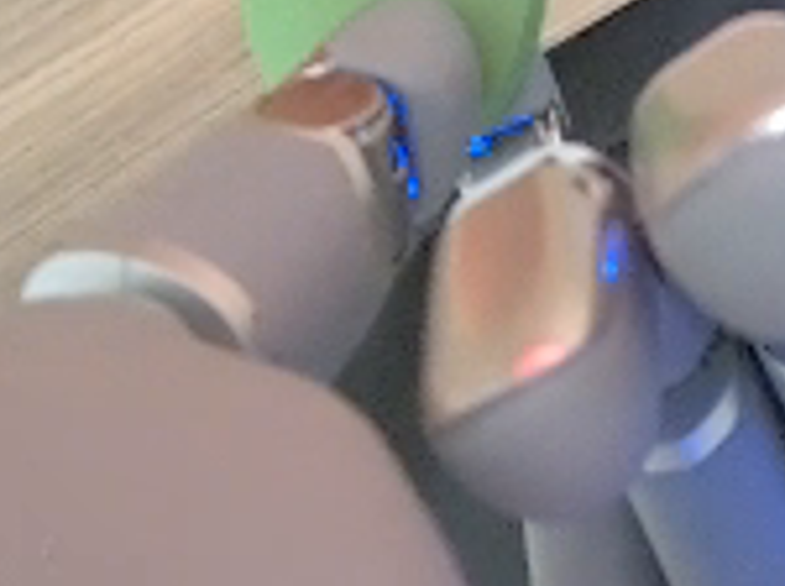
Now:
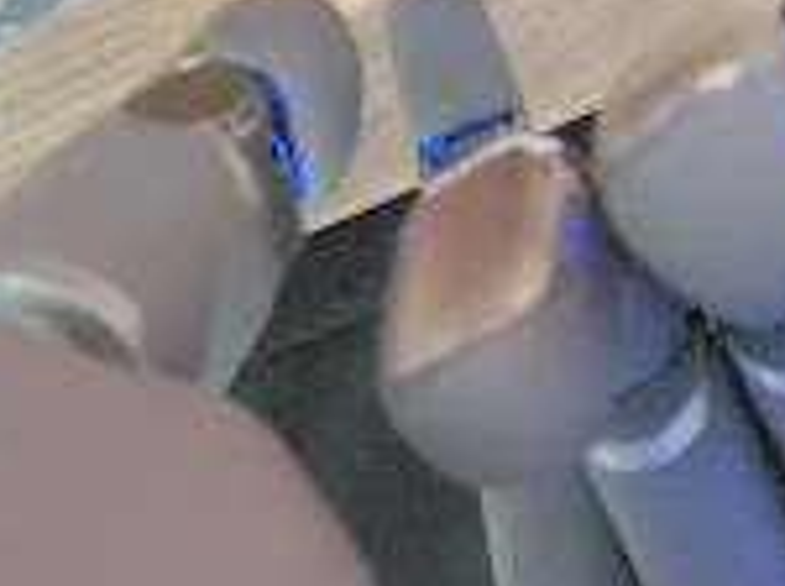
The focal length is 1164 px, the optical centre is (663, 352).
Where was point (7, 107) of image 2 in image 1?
out of view
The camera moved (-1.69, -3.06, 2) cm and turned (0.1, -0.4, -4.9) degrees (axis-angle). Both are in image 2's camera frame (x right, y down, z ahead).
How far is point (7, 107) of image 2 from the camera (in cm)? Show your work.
Same point in image 1: out of view, so can't triangulate
Depth by eye: about 40.8 cm
